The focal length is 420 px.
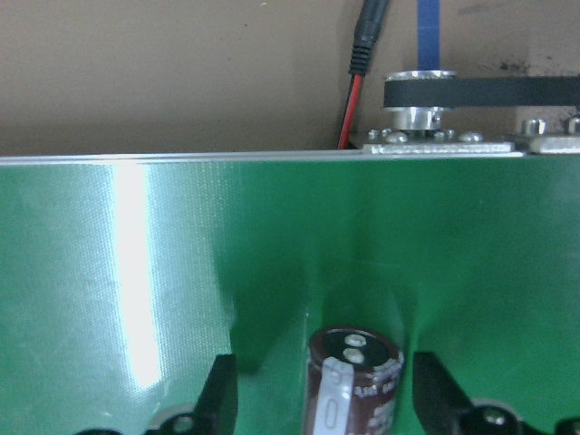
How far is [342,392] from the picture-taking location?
0.404ft

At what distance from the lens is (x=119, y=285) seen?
0.481 ft

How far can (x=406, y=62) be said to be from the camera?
0.625 ft

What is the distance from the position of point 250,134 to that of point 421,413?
0.445 ft

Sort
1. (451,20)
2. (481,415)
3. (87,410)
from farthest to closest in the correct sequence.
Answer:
(451,20) > (87,410) > (481,415)

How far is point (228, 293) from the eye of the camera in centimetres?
14.7

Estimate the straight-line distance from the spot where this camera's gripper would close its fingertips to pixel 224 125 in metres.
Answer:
0.12

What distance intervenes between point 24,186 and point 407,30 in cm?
16.6

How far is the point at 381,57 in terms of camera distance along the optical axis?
0.623ft

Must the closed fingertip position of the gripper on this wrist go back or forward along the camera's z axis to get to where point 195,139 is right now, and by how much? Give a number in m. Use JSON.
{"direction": "forward", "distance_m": 0.040}

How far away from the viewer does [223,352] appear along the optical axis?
0.498 ft

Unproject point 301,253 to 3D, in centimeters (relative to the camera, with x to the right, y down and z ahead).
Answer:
(0.2, 1.3, 14.2)

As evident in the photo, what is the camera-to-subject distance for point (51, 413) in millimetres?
160

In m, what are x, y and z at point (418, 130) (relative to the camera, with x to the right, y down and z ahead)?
(0.046, -0.032, 0.158)

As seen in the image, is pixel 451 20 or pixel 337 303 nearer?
pixel 337 303

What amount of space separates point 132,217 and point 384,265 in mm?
86

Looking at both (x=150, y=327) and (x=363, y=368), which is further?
(x=150, y=327)

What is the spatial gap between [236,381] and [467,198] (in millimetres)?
99

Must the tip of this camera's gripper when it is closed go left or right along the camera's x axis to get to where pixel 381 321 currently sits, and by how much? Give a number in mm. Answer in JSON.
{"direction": "right", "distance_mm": 19}

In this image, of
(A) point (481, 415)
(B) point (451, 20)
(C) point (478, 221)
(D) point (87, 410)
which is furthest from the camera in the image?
(B) point (451, 20)

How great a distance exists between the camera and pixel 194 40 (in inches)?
7.48

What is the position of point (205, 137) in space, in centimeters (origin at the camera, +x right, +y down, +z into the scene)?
(-4.3, -3.7, 20.0)

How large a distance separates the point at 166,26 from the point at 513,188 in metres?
0.16

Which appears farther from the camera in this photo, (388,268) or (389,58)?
(389,58)

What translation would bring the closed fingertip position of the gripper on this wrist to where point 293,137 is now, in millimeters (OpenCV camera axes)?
(-12, -97, 39)

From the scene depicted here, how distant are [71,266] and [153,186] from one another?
0.04 meters

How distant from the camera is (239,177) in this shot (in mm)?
136
